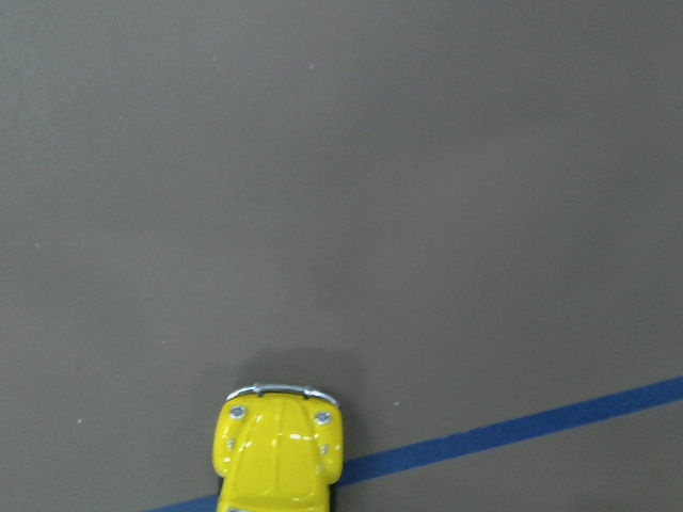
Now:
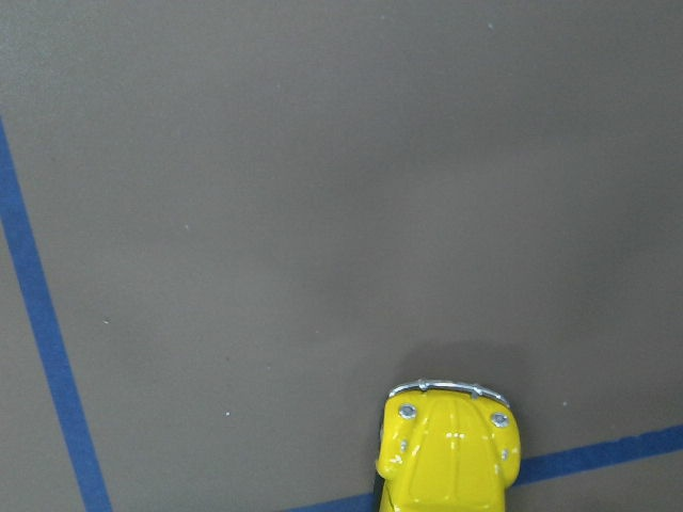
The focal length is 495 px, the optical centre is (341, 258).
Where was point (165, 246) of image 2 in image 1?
[17, 264]
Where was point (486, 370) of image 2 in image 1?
[322, 374]
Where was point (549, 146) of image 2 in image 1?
[369, 170]
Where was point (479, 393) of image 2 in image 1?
[308, 394]
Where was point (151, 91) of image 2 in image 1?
[2, 122]
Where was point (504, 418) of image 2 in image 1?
[326, 416]
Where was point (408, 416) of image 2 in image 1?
[237, 416]
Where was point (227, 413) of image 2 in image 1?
[79, 420]
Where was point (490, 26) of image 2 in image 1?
[312, 64]
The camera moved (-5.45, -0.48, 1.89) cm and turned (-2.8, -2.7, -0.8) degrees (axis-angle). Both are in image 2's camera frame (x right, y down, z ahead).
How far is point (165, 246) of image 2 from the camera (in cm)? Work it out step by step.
In image 1: (17, 264)
Lens distortion: small
Corrected for the turn = (17, 264) rotated by (2.8, 2.7, 0.8) degrees = (49, 236)
Shift in x = 49 - 165 = -116 px
Pixels from centre = 49 - 341 = -292 px
Depth = (focal length · move right - pixels from centre · move ahead) / shift = (495 · (-5.45) - (-292) · 1.89) / (-116) = (-2697.75 - (-551.88)) / (-116) = -2145.87 / (-116) = 18.5 cm
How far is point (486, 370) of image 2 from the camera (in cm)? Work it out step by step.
In image 1: (322, 374)
Lens distortion: small
Corrected for the turn = (322, 374) rotated by (2.8, 2.7, 0.8) degrees = (344, 349)
Shift in x = 344 - 486 = -142 px
Pixels from centre = 344 - 341 = 3 px
Depth = (focal length · move right - pixels from centre · move ahead) / shift = (495 · (-5.45) - 3 · 1.89) / (-142) = (-2697.75 - 5.67) / (-142) = -2703.42 / (-142) = 19.0 cm
